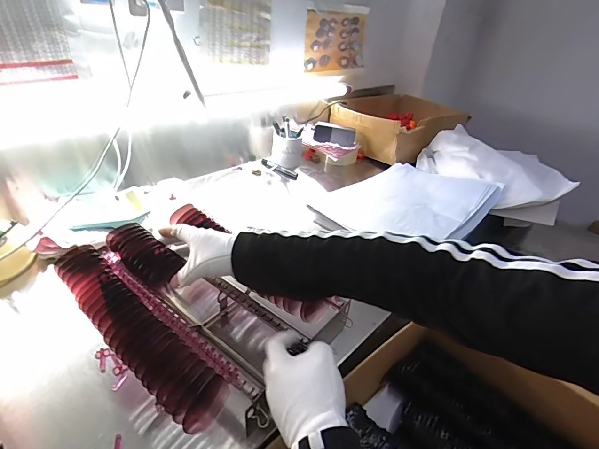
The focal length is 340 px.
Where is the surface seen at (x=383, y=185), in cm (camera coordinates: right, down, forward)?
(23.0, -10.9, 92.9)

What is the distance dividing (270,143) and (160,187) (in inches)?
14.69

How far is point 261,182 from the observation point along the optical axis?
94.7 centimetres

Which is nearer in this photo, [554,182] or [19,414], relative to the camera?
[19,414]

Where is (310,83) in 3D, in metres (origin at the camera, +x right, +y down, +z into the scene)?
(0.034, -0.448, 1.060)

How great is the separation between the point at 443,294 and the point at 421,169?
780mm

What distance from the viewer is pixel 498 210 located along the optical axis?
85.6 centimetres

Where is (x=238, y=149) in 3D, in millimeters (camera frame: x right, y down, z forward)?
(-178, -224, 994)

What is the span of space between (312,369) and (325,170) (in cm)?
82.4

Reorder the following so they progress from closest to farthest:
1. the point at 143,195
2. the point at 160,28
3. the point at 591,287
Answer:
the point at 591,287
the point at 160,28
the point at 143,195

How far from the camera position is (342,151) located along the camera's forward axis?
101.4 centimetres

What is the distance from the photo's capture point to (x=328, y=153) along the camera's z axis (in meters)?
1.020

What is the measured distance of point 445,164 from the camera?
3.284 feet

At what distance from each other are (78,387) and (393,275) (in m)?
0.393

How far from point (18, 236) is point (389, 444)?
0.679 m

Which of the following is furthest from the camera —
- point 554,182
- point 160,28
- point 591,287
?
point 554,182

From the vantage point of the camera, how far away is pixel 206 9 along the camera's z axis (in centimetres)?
72.5

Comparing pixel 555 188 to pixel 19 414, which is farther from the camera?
pixel 555 188

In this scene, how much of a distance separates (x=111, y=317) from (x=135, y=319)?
30 mm

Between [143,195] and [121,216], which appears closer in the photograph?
[121,216]

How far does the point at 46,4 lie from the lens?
0.541 m

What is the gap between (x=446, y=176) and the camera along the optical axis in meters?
0.971

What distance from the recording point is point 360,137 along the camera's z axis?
1110 mm
